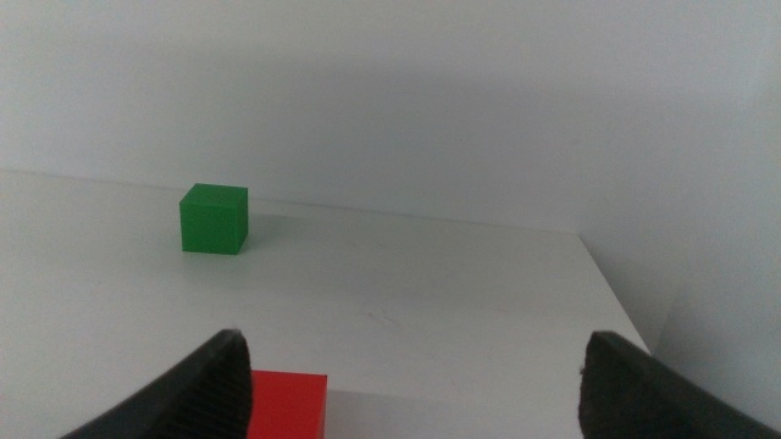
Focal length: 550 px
In a camera coordinate system whose z axis points into the scene, would the green cube at (215,218) sit at a higher z than the red cube at (289,404)?
Options: yes | no
Answer: yes
Suppose the left side of the image were blacked out. Would the green cube at (215,218) be hidden?
Options: yes | no
Answer: yes
In a horizontally flipped, selfie-style version of this photo, is the green cube at (215,218) on the left or right?
Options: right | left
Answer: right
If you moved straight from the lens to each object at the same pace, which trip, to the red cube at (289,404) or the green cube at (215,218), would be slower?
Options: the green cube | the red cube
Answer: the green cube
